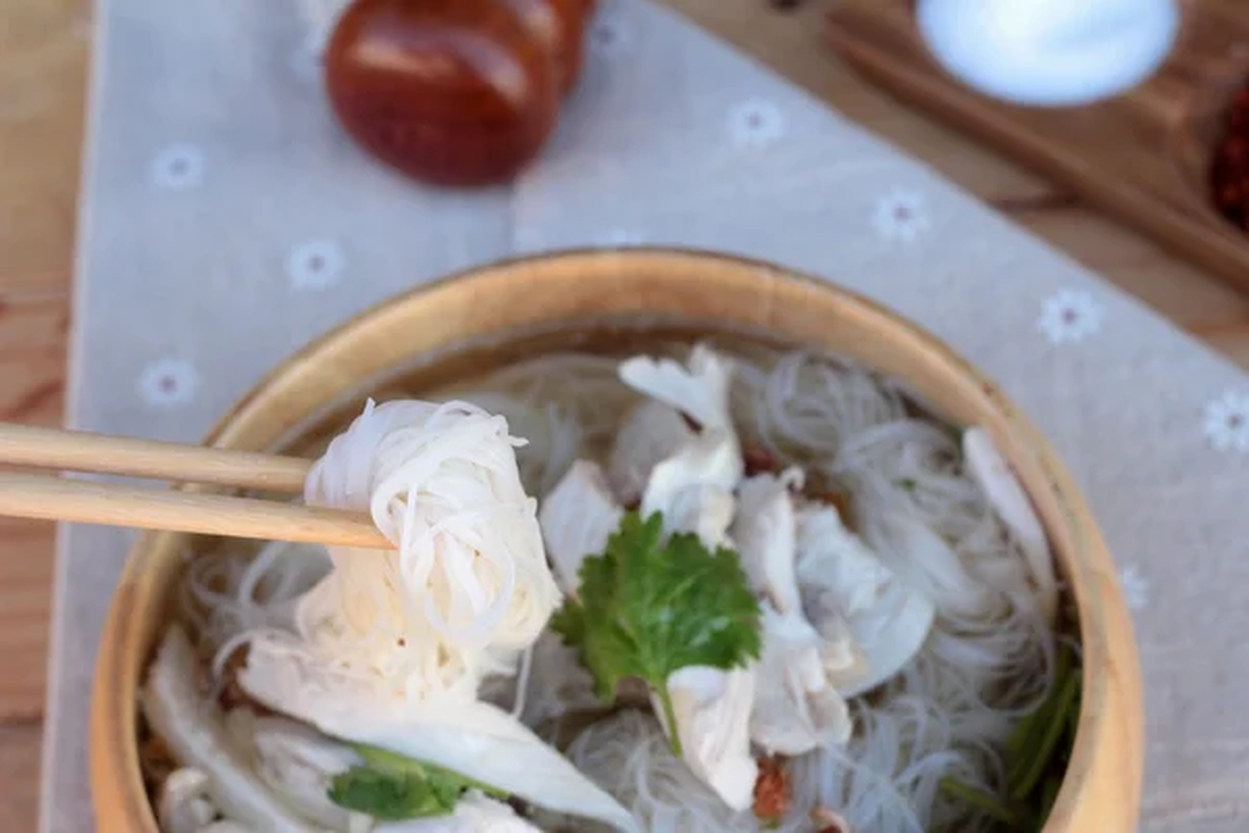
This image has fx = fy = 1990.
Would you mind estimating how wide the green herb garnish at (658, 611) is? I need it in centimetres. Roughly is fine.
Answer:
3 centimetres
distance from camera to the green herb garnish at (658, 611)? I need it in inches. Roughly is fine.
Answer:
12 inches
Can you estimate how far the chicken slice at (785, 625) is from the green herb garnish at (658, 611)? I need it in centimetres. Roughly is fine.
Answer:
2 centimetres
